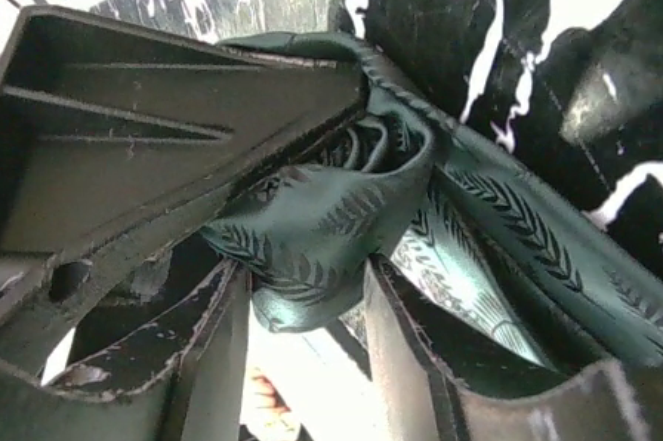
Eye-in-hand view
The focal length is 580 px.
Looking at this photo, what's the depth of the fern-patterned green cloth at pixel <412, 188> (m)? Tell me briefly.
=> About 0.133 meters.
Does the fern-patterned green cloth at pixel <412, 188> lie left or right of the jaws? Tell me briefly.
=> My answer: right.
